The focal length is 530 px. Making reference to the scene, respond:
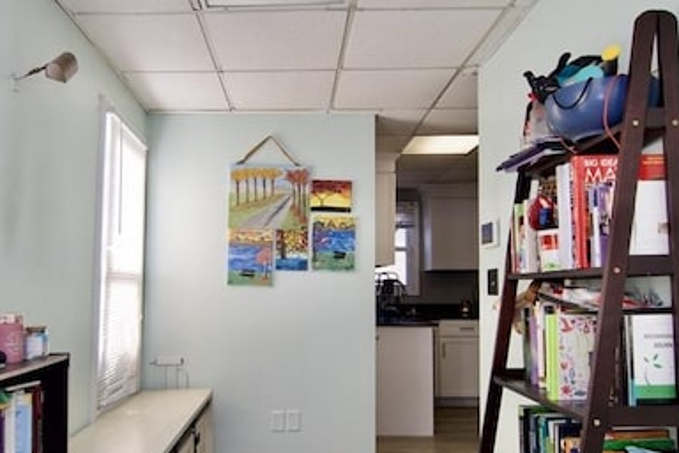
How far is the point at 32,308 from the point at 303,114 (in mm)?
2333

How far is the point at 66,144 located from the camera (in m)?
2.28

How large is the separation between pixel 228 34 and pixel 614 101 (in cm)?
173

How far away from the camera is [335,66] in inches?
117

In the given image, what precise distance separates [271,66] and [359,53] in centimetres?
49

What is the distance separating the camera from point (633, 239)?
4.87ft

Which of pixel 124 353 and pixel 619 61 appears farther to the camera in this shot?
pixel 124 353

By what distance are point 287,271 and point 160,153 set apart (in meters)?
1.23

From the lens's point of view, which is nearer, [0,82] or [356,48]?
[0,82]

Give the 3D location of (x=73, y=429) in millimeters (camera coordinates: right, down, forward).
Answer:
(-1259, 956, 2287)

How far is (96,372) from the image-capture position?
2553mm

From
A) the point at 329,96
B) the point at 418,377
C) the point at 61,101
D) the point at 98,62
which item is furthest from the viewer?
the point at 418,377

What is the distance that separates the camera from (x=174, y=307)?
11.6ft

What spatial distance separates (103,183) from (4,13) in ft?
3.52

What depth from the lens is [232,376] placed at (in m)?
3.53

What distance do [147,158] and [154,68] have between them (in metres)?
0.88

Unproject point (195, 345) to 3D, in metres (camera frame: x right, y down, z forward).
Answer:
(-1.01, 0.83, 3.52)

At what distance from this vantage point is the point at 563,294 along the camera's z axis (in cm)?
176

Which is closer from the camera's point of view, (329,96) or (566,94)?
(566,94)

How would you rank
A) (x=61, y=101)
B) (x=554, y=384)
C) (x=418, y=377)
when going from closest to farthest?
(x=554, y=384) → (x=61, y=101) → (x=418, y=377)

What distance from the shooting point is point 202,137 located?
369 cm

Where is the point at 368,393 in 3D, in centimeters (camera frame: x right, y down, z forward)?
(19, 117, 363)

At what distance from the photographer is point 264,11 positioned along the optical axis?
2360mm
